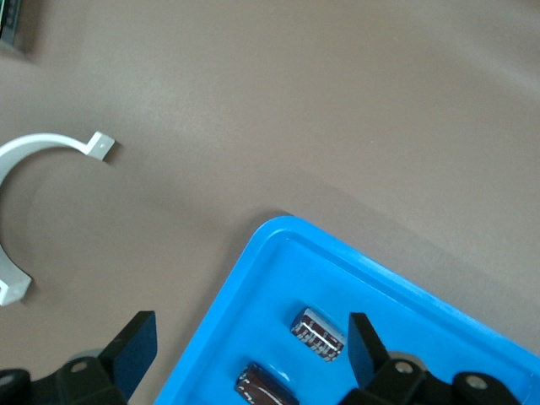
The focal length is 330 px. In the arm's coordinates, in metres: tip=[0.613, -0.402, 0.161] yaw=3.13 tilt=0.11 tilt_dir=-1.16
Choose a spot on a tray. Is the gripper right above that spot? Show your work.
Tray: pixel (293, 267)
Going straight down, the gripper lands at: (270, 269)
Offset right in the picture ≈ 0.023 m
Offset up in the picture ≈ 0.001 m
Picture right, in the arm's axes = (cos(yaw), sin(yaw)) = (cos(3.13), sin(3.13)) = (-1.000, 0.012)
Picture up, in the arm's axes = (-sin(yaw), cos(yaw)) = (-0.012, -1.000)
Move = offset right × picture right + offset up × picture up = 0.023 × (-1.000, 0.012) + 0.001 × (-0.012, -1.000) = (-0.023, -0.001) m
Target = tip + move = (0.613, -0.402) + (-0.023, -0.001) = (0.590, -0.403) m
Length of the move = √((-0.023)² + (-0.001)²) = 0.023 m
Lined up (within 0.02 m)? 0.023 ≥ 0.02, so no
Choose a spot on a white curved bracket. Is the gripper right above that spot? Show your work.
White curved bracket: pixel (15, 280)
Going straight down, the gripper lands at: (270, 269)
Offset right in the picture ≈ -0.262 m
Offset up in the picture ≈ -0.006 m
Picture right, in the arm's axes = (cos(yaw), sin(yaw)) = (cos(3.13), sin(3.13)) = (-1.000, 0.012)
Picture up, in the arm's axes = (-sin(yaw), cos(yaw)) = (-0.012, -1.000)
Move = offset right × picture right + offset up × picture up = -0.262 × (-1.000, 0.012) + (-0.006) × (-0.012, -1.000) = (0.262, 0.003) m
Target = tip + move = (0.613, -0.402) + (0.262, 0.003) = (0.875, -0.399) m
Length of the move = √(0.262² + 0.003²) = 0.262 m
Lined up (within 0.02 m)? 0.262 ≥ 0.02, so no
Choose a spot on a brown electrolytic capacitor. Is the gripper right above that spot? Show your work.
Brown electrolytic capacitor: pixel (310, 328)
Going straight down, the gripper lands at: (270, 269)
Offset right in the picture ≈ 0.037 m
Offset up in the picture ≈ -0.050 m
Picture right, in the arm's axes = (cos(yaw), sin(yaw)) = (cos(3.13), sin(3.13)) = (-1.000, 0.012)
Picture up, in the arm's axes = (-sin(yaw), cos(yaw)) = (-0.012, -1.000)
Move = offset right × picture right + offset up × picture up = 0.037 × (-1.000, 0.012) + (-0.050) × (-0.012, -1.000) = (-0.036, 0.050) m
Target = tip + move = (0.613, -0.402) + (-0.036, 0.050) = (0.577, -0.352) m
Length of the move = √((-0.036)² + 0.050²) = 0.062 m
Lined up (within 0.02 m)? 0.062 ≥ 0.02, so no
